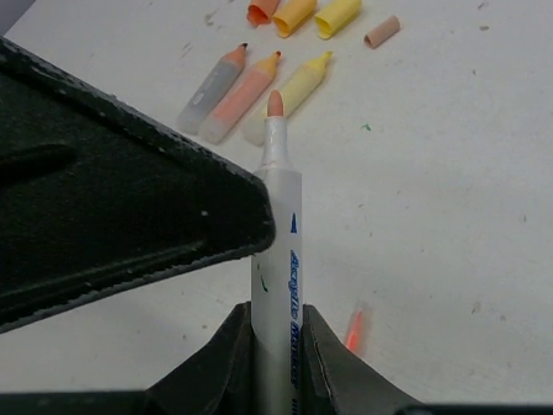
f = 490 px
Query: From where this photo was taken, how far away is the spot at (9, 387)? Reply in plain English.
Result: I'd say 34.1 centimetres.
Query: Need to know the nearer one: the spot at (224, 44) or the spot at (416, 56). Reply in plain English.
Result: The spot at (416, 56) is nearer the lens.
Query: Camera distance of the spot at (234, 101)? Reply in plain English.
Result: 41.1 centimetres.
Query: Depth of the spot at (214, 304) from the viewer? Reply in plain English.
Result: About 32.6 centimetres from the camera.
Query: For the spot at (457, 11) and the spot at (494, 212), which is farther from the camera? Reply in plain English.
Result: The spot at (457, 11) is deeper.
Query: What distance separates the spot at (416, 56) from the spot at (494, 212)? Reply in plain English.
Result: It's about 15.5 centimetres.
